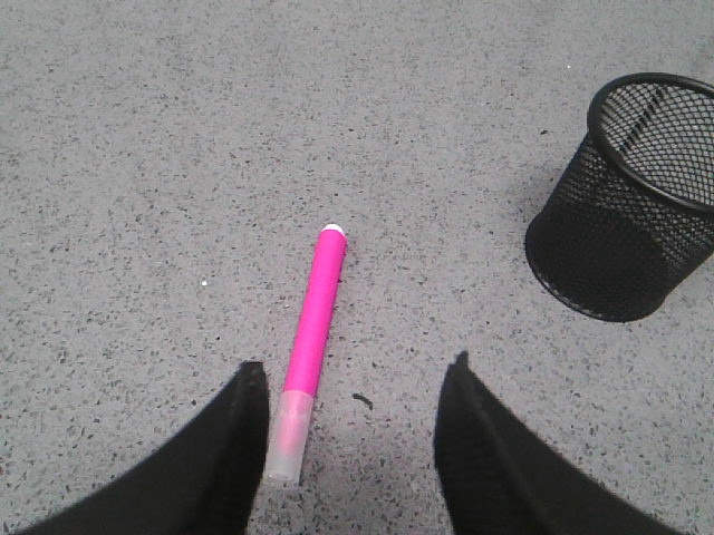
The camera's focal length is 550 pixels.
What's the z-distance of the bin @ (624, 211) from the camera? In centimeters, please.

Roughly 24.3 cm from the viewpoint.

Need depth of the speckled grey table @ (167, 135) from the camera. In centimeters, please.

34.1 cm, roughly.

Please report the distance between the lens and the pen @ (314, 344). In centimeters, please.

25.6 cm.

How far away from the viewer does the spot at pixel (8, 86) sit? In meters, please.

Its depth is about 0.352 m.

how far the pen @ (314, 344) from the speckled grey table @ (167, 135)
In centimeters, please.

It comes to 17.2 cm.

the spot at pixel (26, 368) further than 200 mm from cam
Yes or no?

yes

